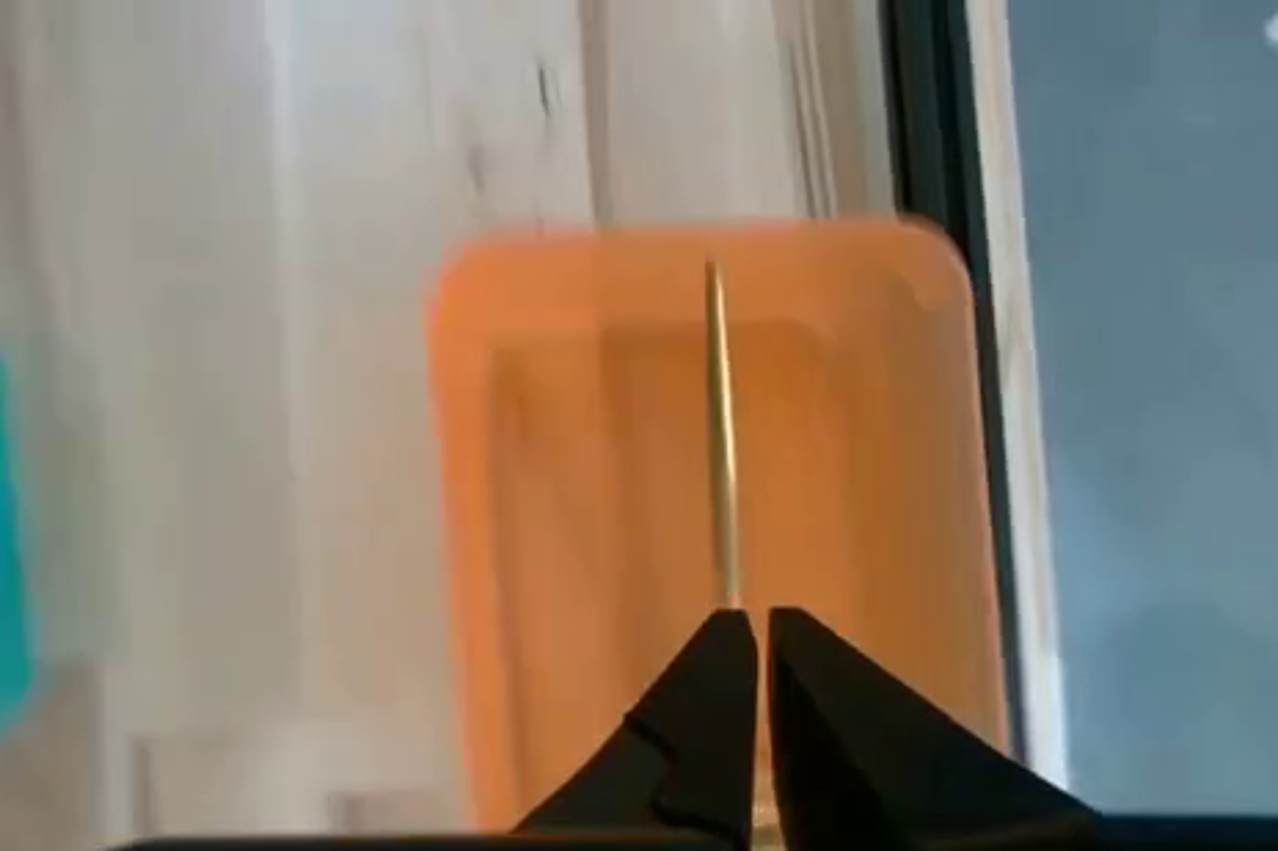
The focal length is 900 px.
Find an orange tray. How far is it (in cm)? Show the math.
Position in the image: (566, 326)
Opposite edges: (451, 536), (984, 490)
Size in the image = sqrt((984 - 451)^2 + (536 - 490)^2) = 535 px
Actual size ≈ 14.6 cm
Depth = focal length * actual size / size in the image = 900 * 14.6 / 535 = 24.6 cm
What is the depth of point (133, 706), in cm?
24.0
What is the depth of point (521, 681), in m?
0.26
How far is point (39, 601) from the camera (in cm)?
23.6
